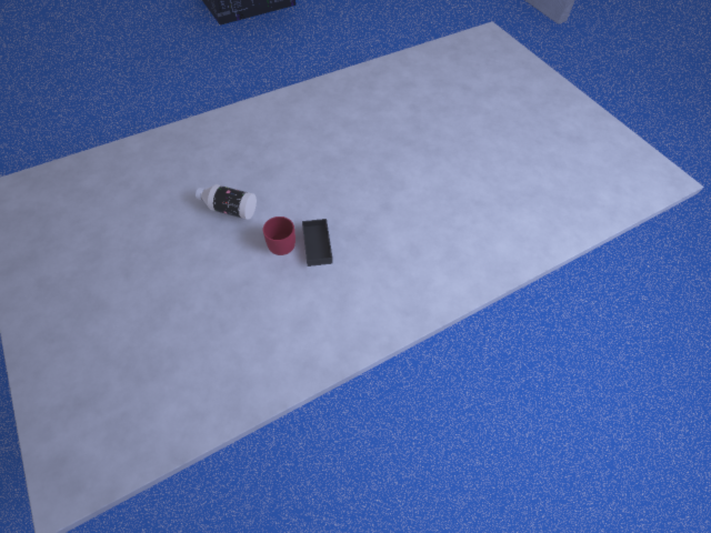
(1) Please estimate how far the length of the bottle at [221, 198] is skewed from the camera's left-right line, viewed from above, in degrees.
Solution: 17°
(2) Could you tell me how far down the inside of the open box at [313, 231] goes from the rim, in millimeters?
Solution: 20 mm
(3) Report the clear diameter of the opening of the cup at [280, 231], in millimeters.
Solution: 68 mm
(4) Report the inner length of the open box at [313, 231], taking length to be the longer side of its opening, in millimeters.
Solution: 116 mm
